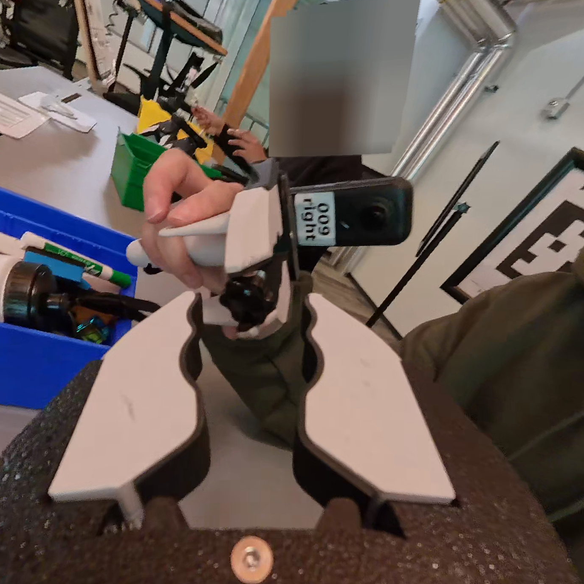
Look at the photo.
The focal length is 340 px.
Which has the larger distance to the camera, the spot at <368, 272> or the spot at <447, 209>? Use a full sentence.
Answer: Looking at the spot at <368, 272> and the spot at <447, 209>, the one further back is the spot at <368, 272>.
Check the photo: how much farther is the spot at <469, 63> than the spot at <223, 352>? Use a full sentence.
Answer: The difference in camera distance, the spot at <469, 63> minus the spot at <223, 352>, is 3.287 meters.
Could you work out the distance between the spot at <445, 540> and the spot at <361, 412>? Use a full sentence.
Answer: The actual distance between the spot at <445, 540> and the spot at <361, 412> is close to 0.027 meters.
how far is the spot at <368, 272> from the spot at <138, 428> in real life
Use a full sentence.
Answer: The 3D distance between the spot at <138, 428> and the spot at <368, 272> comes to 4.066 meters.
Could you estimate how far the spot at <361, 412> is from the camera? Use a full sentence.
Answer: From where the picture was taken, the spot at <361, 412> is about 0.077 meters away.
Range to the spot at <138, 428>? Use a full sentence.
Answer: From the lens, the spot at <138, 428> is about 0.067 meters away.
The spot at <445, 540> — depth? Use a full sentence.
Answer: The camera is separated from the spot at <445, 540> by 0.054 meters.
